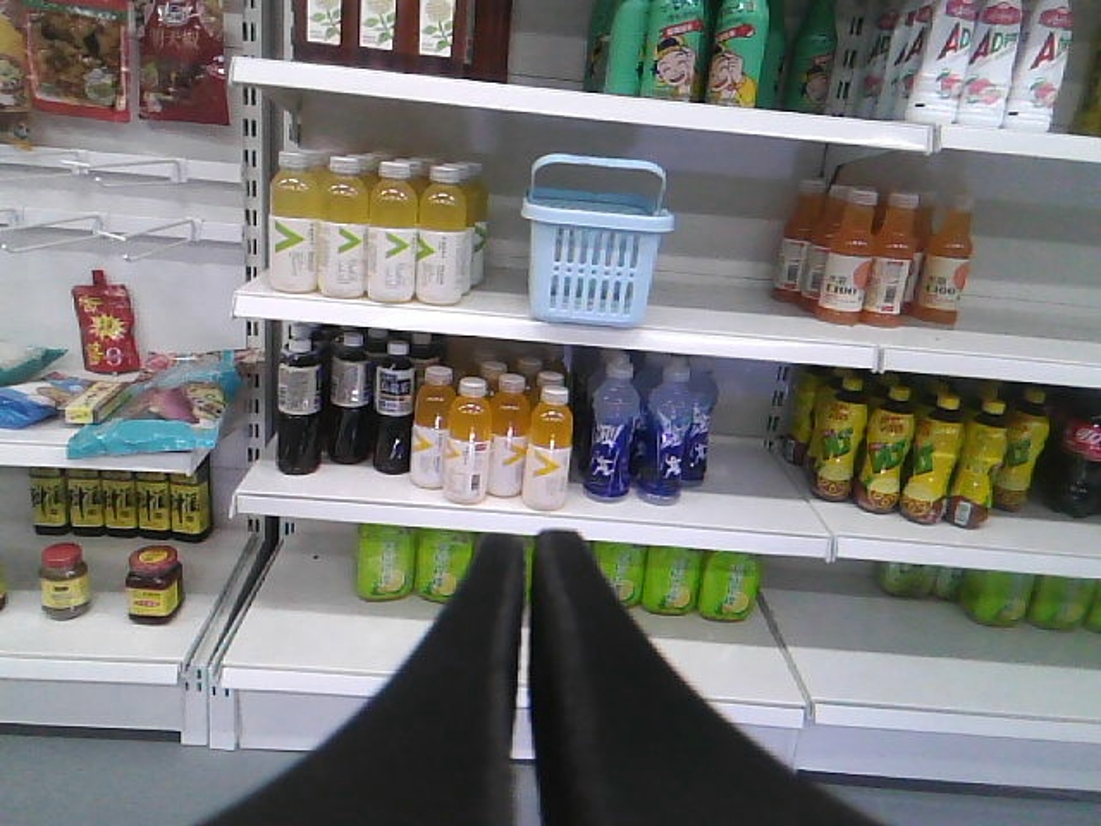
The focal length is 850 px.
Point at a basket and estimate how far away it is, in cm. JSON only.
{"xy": [592, 243], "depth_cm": 108.9}
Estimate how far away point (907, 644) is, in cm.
144.9
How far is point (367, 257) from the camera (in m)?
1.140
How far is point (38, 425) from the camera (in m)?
1.249
